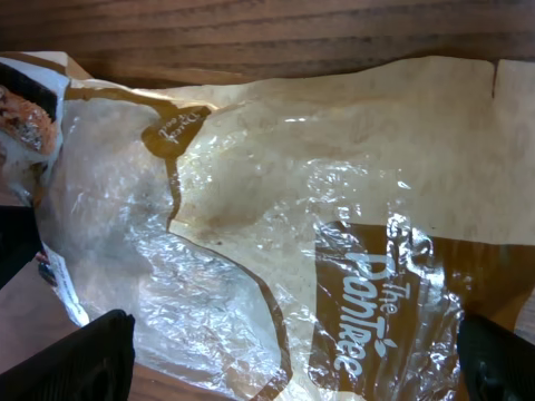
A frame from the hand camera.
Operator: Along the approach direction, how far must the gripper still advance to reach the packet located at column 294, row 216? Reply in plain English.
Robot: The forward distance from the fingertips along the tool axis to the packet located at column 294, row 216 is 3 cm.
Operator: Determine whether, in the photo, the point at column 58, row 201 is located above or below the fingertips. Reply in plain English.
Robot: In the photo, the point at column 58, row 201 is above the fingertips.
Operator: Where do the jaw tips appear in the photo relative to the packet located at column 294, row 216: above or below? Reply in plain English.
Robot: The jaw tips appear below the packet located at column 294, row 216 in the photo.
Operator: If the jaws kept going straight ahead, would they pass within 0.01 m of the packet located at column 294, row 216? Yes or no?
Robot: No
